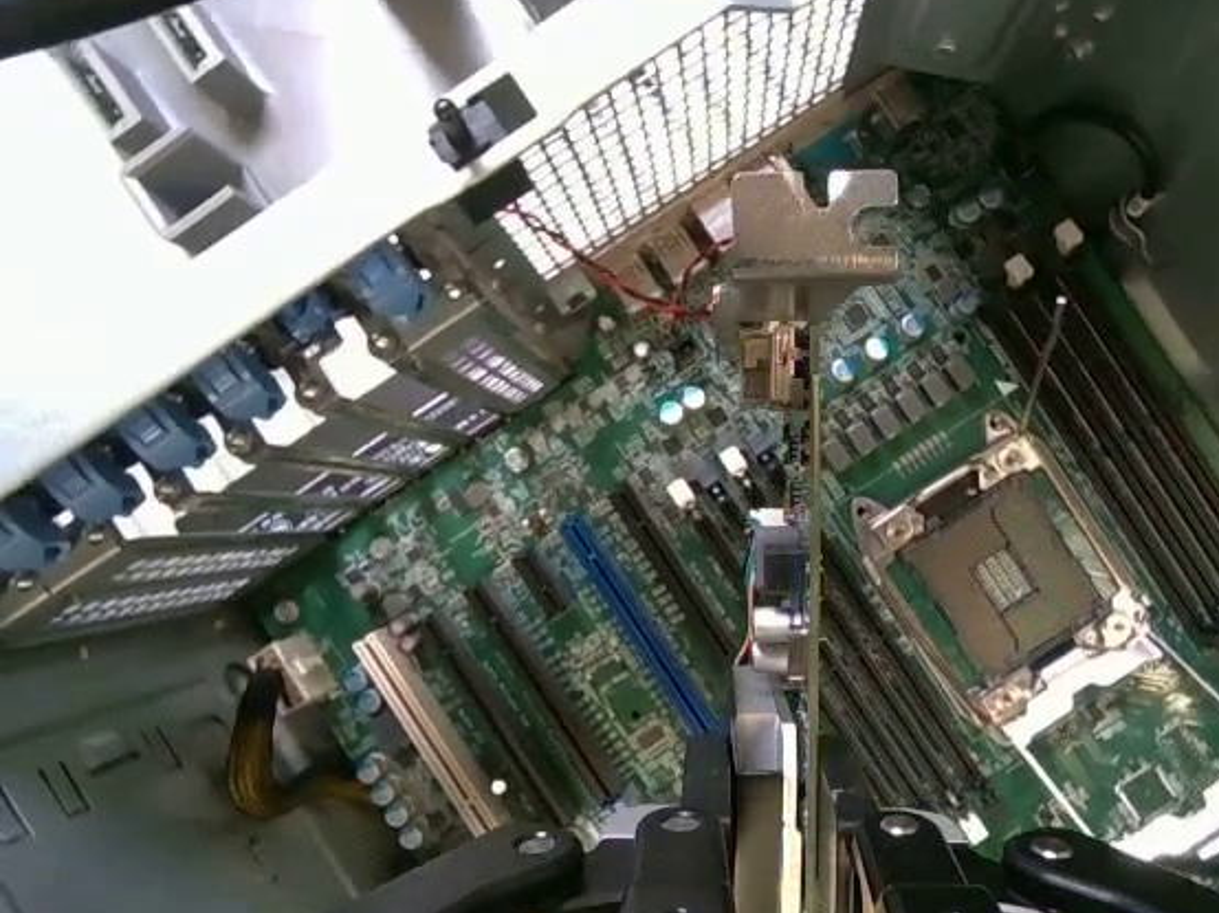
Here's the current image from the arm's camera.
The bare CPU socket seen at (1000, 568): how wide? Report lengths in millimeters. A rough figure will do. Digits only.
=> 48
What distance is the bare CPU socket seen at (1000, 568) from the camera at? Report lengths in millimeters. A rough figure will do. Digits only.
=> 302
